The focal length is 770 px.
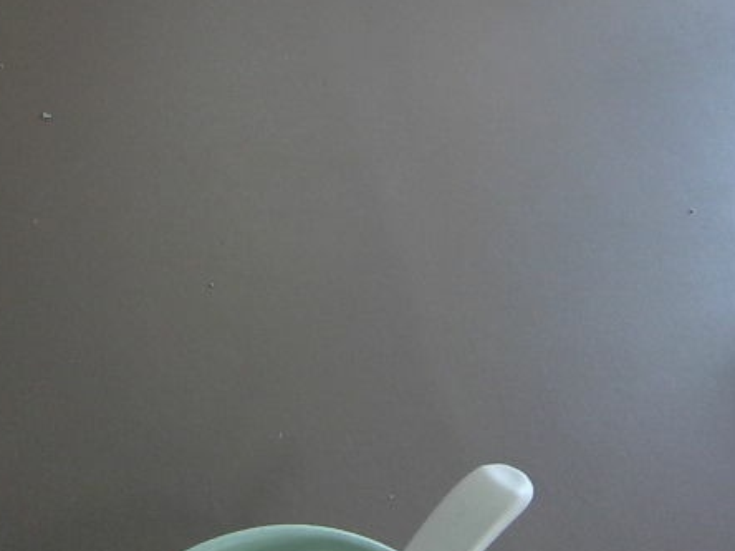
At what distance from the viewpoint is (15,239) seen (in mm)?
274

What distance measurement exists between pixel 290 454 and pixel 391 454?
1.54 inches

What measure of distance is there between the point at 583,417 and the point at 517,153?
138mm

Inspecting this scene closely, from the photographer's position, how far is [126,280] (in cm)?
28.3

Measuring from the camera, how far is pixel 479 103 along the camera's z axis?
0.40m

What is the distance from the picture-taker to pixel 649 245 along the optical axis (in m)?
0.40

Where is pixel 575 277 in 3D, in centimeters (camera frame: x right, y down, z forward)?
(9.8, 0.1, 36.8)

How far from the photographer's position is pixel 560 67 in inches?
17.39

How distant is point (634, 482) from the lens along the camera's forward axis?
326 mm

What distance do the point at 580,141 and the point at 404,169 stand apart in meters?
0.11

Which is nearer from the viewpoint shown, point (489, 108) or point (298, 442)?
point (298, 442)

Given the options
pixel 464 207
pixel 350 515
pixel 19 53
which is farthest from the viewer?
pixel 464 207

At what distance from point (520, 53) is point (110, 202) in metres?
0.25

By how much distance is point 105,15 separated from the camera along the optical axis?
1.102 ft

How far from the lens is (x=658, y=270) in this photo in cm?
39.0

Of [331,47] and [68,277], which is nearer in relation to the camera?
[68,277]

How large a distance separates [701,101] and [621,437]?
24.7 cm

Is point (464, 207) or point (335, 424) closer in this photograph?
point (335, 424)

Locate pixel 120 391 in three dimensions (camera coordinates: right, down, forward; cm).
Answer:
(-8.5, 4.0, 26.4)

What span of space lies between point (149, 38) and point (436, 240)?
6.20 inches

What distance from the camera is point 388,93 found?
0.38 meters

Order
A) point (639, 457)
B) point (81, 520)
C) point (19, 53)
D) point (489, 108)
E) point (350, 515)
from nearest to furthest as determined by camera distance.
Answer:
point (81, 520), point (350, 515), point (19, 53), point (639, 457), point (489, 108)

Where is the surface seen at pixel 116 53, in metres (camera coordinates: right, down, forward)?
(-0.109, -0.097, 0.329)
